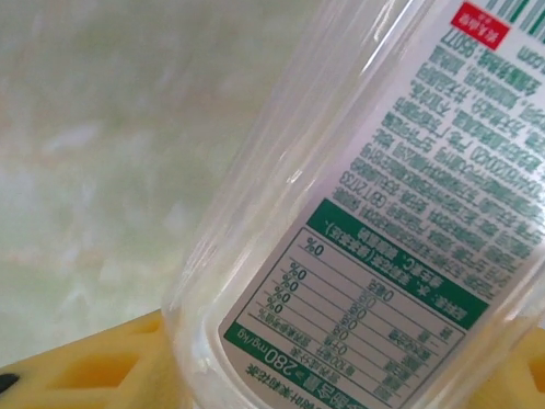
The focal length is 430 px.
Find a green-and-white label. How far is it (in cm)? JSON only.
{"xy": [518, 105], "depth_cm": 6.1}
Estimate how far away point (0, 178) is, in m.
0.20
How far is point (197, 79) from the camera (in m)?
0.20
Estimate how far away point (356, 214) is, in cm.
6.5
